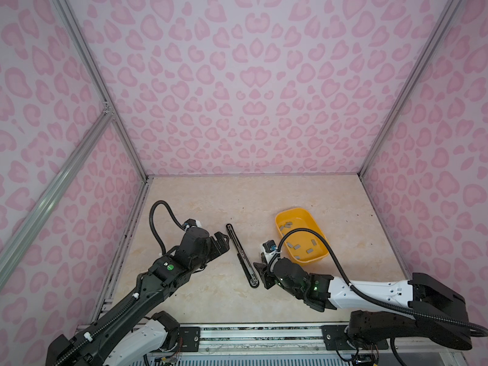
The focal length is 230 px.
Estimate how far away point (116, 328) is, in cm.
43.7
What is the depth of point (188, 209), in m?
1.097
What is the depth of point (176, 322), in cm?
67.2
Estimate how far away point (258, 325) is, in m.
0.777
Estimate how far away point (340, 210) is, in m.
1.091
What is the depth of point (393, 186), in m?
1.039
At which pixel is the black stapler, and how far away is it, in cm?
(252, 279), 85.3 cm
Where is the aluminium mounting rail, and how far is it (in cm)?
(303, 344), 73.7 cm
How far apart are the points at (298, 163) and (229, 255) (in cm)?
61.4
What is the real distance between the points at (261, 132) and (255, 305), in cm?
74.0
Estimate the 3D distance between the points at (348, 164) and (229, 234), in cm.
75.4
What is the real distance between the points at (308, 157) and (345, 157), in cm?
19.2
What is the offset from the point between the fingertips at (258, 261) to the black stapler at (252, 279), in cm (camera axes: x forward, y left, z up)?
4.4, 1.7, -8.1
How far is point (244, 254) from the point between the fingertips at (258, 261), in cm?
12.9
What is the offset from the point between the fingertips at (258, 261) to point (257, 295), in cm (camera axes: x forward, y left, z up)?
3.5, 0.0, -13.7
